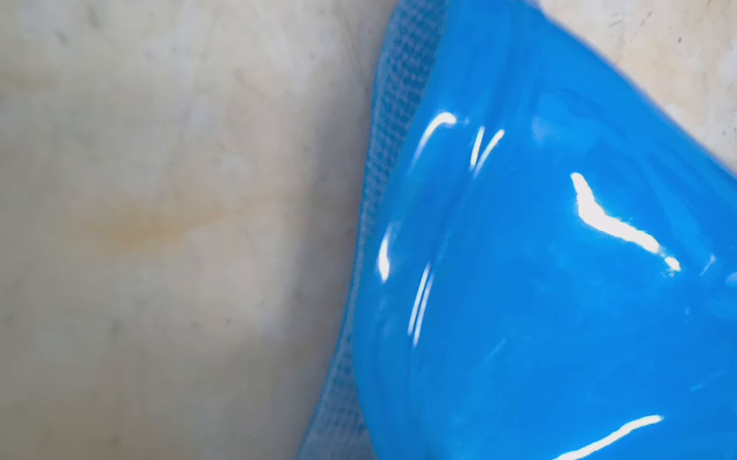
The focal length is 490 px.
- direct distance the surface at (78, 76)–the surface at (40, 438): 4.6 cm.
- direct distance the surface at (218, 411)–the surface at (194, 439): 0.5 cm.
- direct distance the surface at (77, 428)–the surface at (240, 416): 2.2 cm.
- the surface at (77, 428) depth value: 7.3 cm.
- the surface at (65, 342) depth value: 7.1 cm.
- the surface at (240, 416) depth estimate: 8.4 cm.
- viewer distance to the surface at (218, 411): 8.2 cm.
